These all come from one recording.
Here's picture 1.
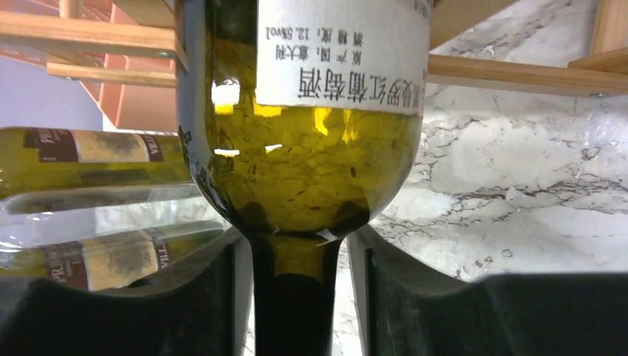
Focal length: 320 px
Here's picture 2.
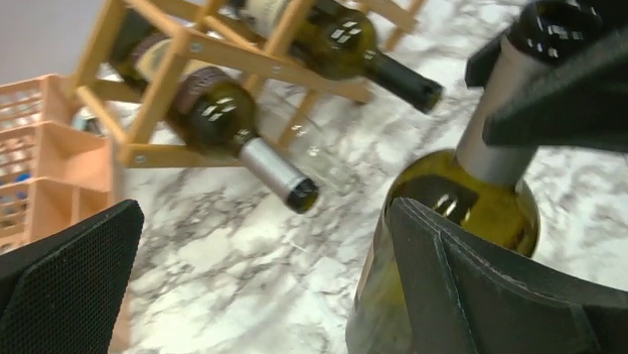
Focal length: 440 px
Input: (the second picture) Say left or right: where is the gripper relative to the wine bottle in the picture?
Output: left
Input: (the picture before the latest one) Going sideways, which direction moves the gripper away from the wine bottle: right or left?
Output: right
